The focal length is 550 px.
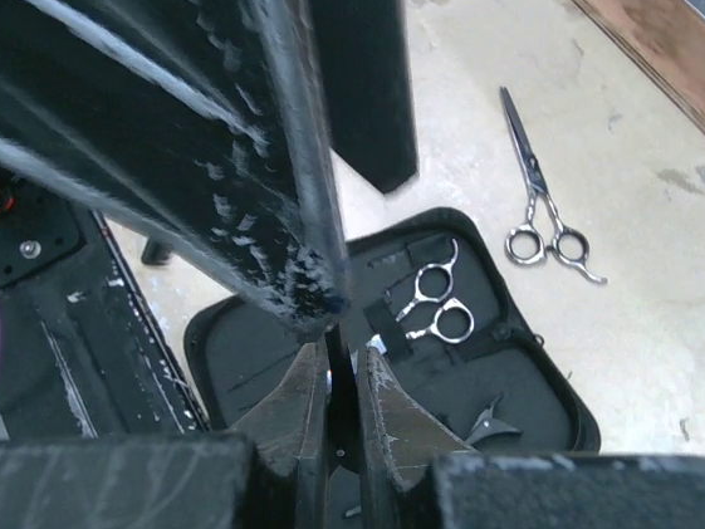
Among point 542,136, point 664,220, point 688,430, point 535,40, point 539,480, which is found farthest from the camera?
point 535,40

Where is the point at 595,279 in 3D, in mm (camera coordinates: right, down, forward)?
(166, 10, 371)

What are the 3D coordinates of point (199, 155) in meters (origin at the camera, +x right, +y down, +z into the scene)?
(-0.023, -0.016, 0.081)

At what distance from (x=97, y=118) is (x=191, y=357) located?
0.968ft

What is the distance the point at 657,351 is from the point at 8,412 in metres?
0.432

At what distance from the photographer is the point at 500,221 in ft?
1.283

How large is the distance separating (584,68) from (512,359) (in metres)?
0.244

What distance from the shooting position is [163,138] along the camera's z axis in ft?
0.264

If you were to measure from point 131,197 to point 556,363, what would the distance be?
1.081ft

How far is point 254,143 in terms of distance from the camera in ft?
0.258

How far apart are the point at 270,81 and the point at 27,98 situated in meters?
0.037

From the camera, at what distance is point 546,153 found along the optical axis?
407 mm

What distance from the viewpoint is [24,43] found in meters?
0.076

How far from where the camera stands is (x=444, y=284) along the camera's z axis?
14.53 inches

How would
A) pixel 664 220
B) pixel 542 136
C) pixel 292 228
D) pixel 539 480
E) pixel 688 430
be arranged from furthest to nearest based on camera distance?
pixel 542 136 → pixel 664 220 → pixel 688 430 → pixel 292 228 → pixel 539 480

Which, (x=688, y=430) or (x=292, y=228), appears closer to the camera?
(x=292, y=228)

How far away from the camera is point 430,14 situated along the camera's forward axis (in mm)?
456

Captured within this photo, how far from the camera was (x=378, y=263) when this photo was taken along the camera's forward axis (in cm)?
37.2

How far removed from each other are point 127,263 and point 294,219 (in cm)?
35.2

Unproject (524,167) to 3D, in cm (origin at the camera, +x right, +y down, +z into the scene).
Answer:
(12.7, -7.1, 40.1)

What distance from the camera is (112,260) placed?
39.7 centimetres

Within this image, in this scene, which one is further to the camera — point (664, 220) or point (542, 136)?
point (542, 136)
